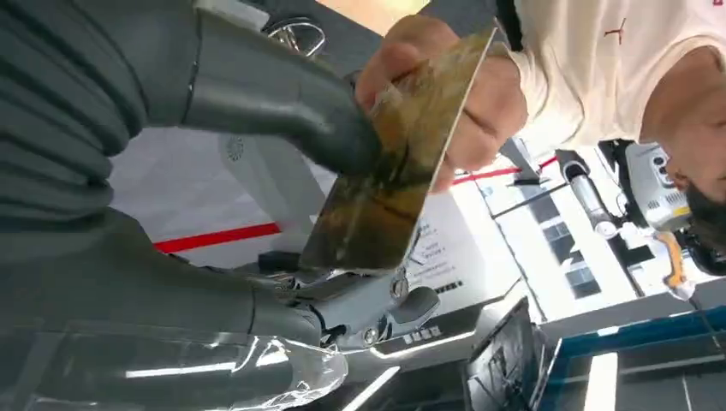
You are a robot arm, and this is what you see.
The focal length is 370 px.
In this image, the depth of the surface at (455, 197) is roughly 218.6 inches.
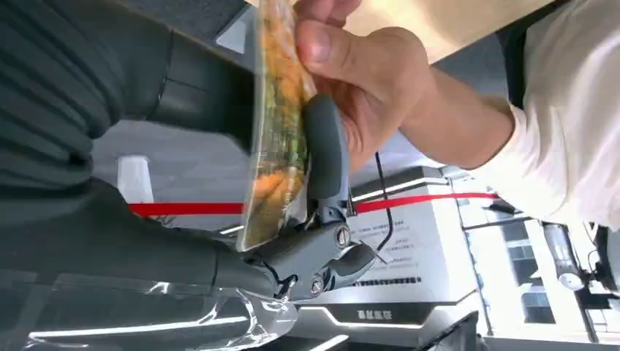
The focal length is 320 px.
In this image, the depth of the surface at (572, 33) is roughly 20.1 inches.
